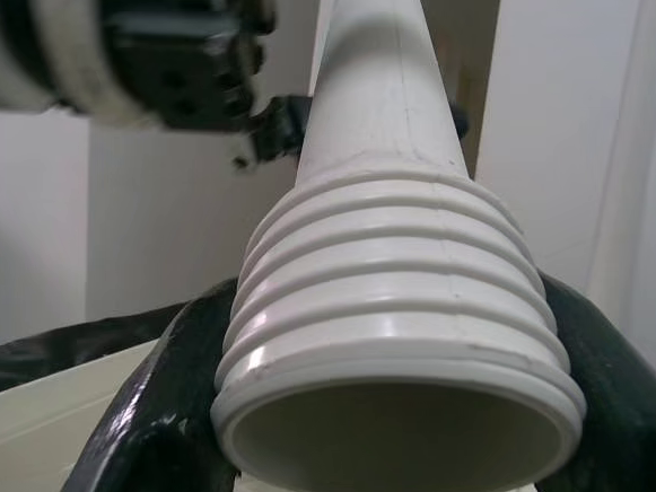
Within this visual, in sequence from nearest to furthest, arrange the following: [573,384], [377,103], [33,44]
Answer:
[573,384] < [377,103] < [33,44]

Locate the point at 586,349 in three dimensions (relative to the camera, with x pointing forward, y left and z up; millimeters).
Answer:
(63, -36, -14)

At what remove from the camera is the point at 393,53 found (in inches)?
3.98

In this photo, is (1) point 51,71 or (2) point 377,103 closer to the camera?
(2) point 377,103

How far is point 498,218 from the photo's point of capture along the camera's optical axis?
0.063 m

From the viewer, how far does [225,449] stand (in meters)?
0.061

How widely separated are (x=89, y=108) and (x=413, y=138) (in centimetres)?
10.3

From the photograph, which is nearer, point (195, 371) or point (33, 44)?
point (195, 371)

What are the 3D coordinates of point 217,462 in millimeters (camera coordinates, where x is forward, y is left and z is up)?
(61, 15, -29)

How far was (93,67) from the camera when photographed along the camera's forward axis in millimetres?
120

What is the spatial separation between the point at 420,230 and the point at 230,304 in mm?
33

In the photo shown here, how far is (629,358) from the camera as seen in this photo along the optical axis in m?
0.062

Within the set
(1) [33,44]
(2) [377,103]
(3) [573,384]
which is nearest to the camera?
(3) [573,384]

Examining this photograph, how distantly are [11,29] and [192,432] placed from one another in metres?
0.121

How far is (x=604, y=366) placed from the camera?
6.1 centimetres

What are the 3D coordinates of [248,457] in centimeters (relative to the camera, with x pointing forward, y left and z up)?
(6.5, 1.1, -3.0)

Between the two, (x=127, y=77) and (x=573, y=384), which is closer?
(x=573, y=384)

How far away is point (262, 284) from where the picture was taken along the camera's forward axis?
0.062 m

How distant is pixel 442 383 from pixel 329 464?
29 mm

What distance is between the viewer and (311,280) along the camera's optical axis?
0.187ft

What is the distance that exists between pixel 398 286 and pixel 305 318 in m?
0.012

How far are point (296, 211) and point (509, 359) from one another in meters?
0.033

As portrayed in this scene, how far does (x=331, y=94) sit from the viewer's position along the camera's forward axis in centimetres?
9.7
